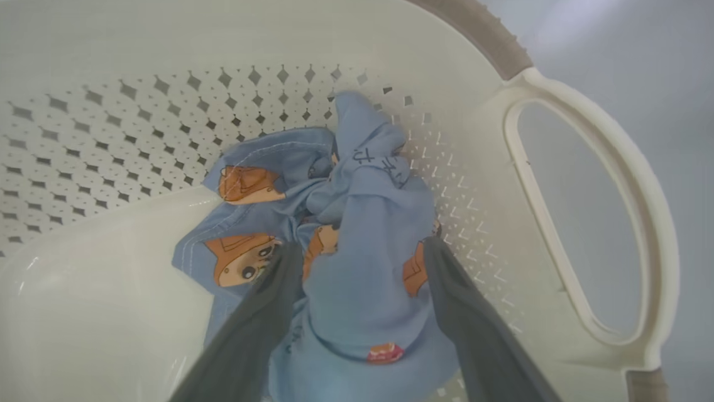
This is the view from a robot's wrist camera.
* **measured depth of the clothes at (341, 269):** 5.2 inches
